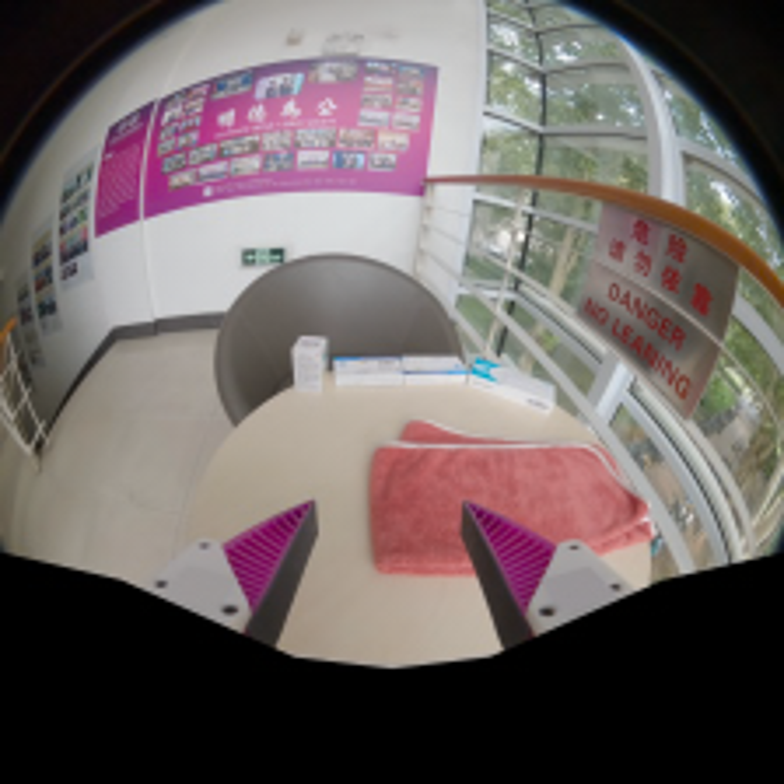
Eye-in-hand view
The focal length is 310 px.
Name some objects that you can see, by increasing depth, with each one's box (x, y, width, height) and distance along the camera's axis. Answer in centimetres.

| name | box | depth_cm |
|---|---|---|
| red towel | [371, 424, 280, 150] | 30.1 |
| small white box | [290, 336, 39, 56] | 41.7 |
| white toothpaste box | [332, 357, 70, 28] | 48.2 |
| white toothpaste box | [469, 360, 87, 53] | 49.0 |
| white toothpaste box | [402, 354, 67, 31] | 50.7 |
| gray chair | [214, 256, 248, 168] | 106.9 |
| green exit sign | [242, 248, 42, 18] | 192.3 |

